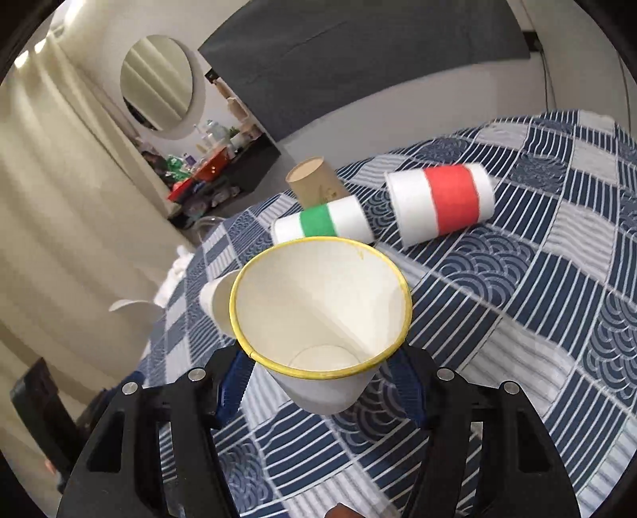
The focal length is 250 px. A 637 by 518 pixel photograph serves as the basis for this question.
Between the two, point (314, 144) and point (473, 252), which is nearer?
point (473, 252)

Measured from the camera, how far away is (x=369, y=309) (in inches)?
4.41

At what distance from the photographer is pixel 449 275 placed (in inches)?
7.18

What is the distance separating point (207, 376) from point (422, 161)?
1.135 feet

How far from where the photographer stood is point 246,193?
90.8cm

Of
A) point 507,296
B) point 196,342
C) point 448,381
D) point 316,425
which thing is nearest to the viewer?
point 448,381

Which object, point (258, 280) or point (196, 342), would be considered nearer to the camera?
point (258, 280)

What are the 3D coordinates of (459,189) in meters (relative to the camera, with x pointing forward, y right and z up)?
(0.164, 0.115, 0.061)

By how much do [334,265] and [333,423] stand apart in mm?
123

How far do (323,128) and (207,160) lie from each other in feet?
1.941

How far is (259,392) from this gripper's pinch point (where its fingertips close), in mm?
134

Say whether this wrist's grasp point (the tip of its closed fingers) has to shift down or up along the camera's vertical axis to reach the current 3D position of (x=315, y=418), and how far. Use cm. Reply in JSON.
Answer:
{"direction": "down", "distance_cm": 8.6}

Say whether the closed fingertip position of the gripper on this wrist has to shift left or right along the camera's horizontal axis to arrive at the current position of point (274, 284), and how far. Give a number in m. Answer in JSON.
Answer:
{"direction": "left", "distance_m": 0.022}

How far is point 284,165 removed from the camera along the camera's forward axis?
109.1 cm

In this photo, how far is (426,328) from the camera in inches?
6.59

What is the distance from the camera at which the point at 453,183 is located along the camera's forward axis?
0.166 m

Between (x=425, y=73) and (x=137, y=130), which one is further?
(x=137, y=130)

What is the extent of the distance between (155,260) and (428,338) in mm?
1258

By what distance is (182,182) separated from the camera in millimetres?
1073

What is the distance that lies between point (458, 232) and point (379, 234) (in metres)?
0.088

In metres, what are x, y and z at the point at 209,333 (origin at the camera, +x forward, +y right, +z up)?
(0.324, -0.156, -0.100)

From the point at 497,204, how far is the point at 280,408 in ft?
0.933

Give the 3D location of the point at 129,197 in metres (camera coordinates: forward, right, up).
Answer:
(0.933, -0.943, 0.341)

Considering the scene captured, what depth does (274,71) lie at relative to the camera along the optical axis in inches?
28.17

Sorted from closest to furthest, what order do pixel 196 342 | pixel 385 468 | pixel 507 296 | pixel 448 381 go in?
1. pixel 448 381
2. pixel 385 468
3. pixel 507 296
4. pixel 196 342

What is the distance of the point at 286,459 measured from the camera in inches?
5.96

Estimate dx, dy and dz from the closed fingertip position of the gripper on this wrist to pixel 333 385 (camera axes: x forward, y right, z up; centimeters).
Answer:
(-4.3, 0.6, -1.0)
